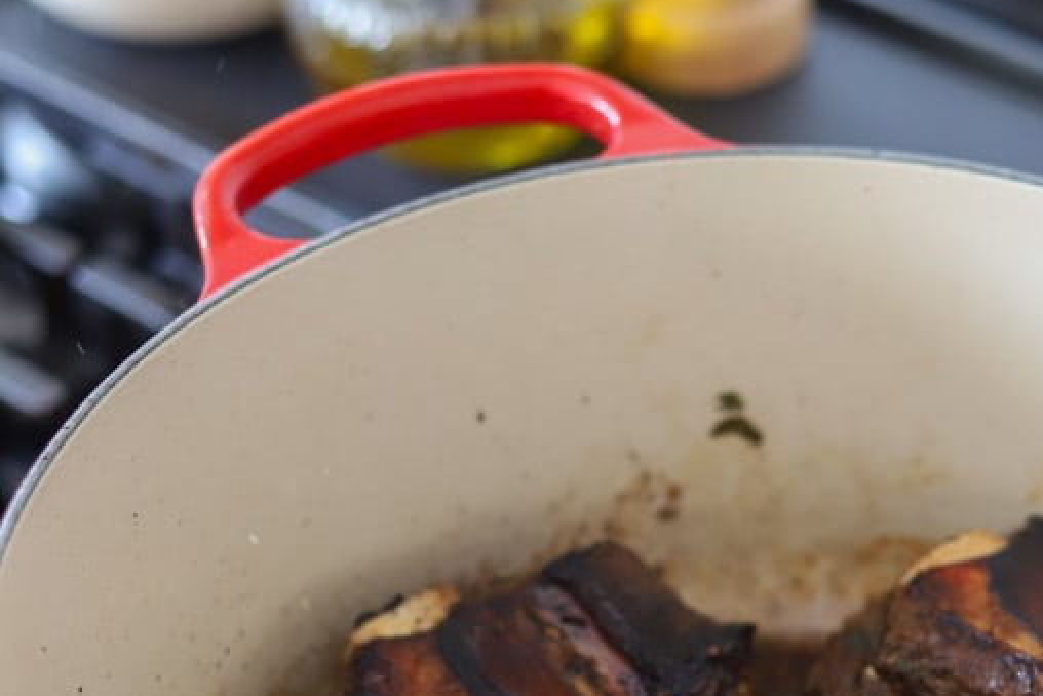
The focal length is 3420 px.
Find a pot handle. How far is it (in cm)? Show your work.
Position in the image: (411, 122)
Edges: (196, 194), (717, 140)
Size in pixels = √((717 − 196)² + (194 − 140)²) = 524 px
True size ≈ 12.3 cm
Distance = focal length × true size / size in pixels = 3420 × 12.3 / 524 = 80.3 cm
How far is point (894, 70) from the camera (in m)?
0.997
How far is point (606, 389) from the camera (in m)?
0.852
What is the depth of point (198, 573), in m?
0.789
